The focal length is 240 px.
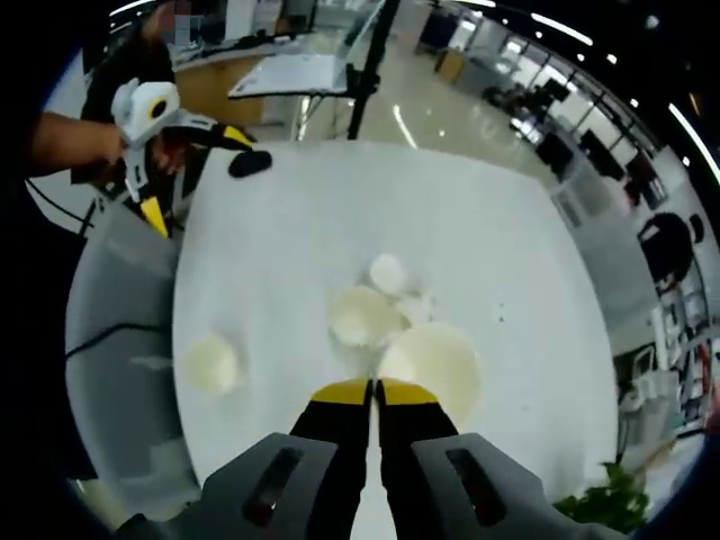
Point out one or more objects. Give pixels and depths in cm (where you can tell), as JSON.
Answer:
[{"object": "lone cup", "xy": [212, 363], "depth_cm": 23.5}, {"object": "paper cup", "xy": [433, 366]}]

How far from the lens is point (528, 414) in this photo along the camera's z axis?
1.152 ft

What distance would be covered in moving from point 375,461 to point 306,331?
0.23 m

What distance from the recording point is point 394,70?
10.922ft

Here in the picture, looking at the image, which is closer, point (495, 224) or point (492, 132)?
point (495, 224)

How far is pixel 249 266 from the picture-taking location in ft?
1.15

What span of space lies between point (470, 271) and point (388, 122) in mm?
2446

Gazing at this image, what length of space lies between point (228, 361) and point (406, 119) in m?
2.93

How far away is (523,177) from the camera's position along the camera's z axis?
763 millimetres

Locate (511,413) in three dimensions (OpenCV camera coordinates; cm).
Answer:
(26.9, 27.3, 34.6)

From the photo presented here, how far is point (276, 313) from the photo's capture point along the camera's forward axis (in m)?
0.33

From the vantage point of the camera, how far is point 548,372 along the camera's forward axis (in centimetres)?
40.6

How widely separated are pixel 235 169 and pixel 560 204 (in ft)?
6.94

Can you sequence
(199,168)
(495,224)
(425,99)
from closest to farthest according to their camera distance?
1. (495,224)
2. (199,168)
3. (425,99)

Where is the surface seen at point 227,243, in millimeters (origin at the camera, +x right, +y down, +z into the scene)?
(-250, -51, 355)

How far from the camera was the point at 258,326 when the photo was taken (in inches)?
12.43

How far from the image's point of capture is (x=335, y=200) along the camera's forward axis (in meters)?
0.45

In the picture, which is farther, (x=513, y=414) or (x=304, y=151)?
(x=304, y=151)
